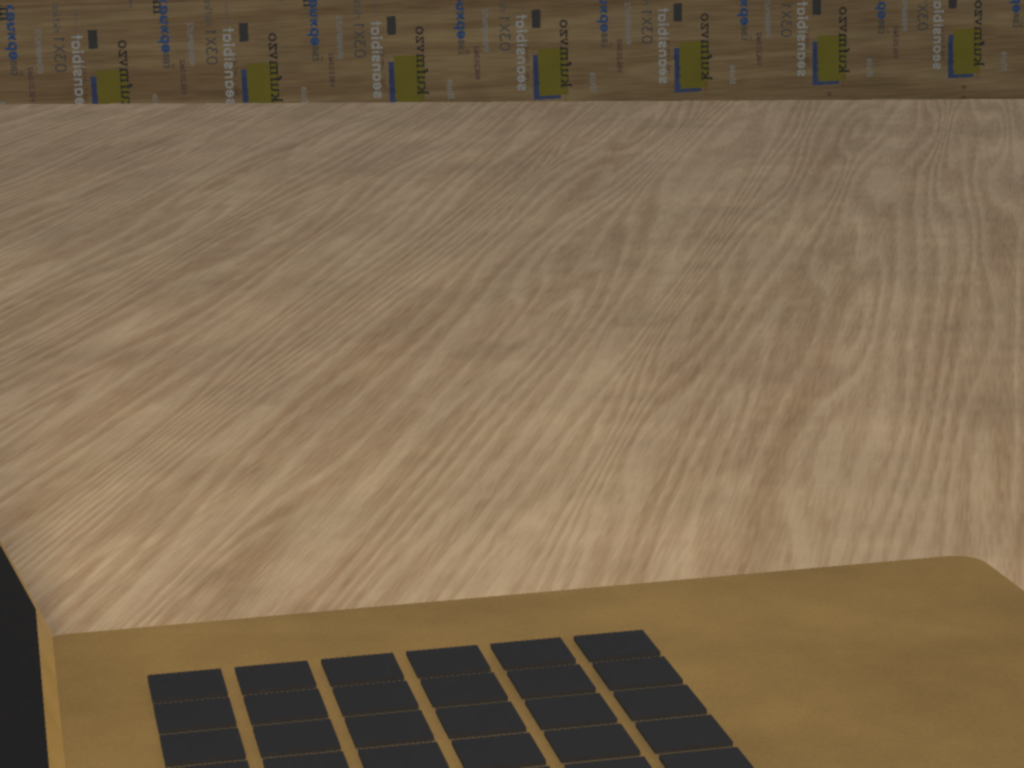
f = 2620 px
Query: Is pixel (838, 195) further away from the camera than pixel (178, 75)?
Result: no
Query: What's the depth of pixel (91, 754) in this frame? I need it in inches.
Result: 20.7
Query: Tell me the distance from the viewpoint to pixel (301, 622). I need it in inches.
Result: 23.8
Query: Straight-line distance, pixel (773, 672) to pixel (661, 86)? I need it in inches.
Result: 114.8
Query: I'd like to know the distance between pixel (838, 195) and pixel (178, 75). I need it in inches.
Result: 84.6
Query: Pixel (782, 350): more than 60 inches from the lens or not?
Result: no
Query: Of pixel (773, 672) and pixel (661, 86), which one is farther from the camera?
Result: pixel (661, 86)
